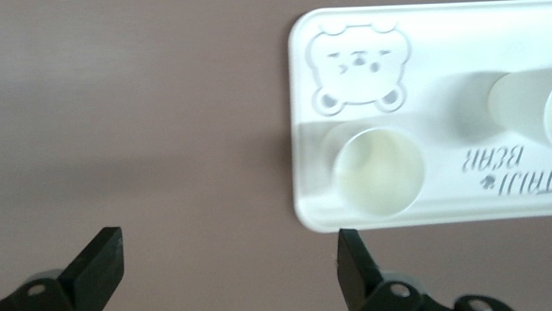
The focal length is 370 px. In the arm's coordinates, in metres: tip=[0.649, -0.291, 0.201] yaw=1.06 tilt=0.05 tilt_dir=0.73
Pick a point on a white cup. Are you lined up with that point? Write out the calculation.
White cup: pixel (519, 100)
Going straight down, the gripper lands at: (232, 150)
Offset right in the picture: about 0.256 m
Offset up in the picture: about 0.050 m
Picture right, in the arm's axes = (cos(yaw), sin(yaw)) = (cos(1.06), sin(1.06)) = (0.489, 0.872)
Picture up, in the arm's axes = (-sin(yaw), cos(yaw)) = (-0.872, 0.489)
Move = offset right * picture right + offset up * picture up = 0.256 * (0.489, 0.872) + 0.050 * (-0.872, 0.489) = (0.082, 0.248) m
Target = tip + move = (0.649, -0.291) + (0.082, 0.248) = (0.731, -0.043) m
Length of the move = sqrt(0.082^2 + 0.248^2) = 0.261 m
Lined up (within 0.02 m)? 0.261 >= 0.02, so no
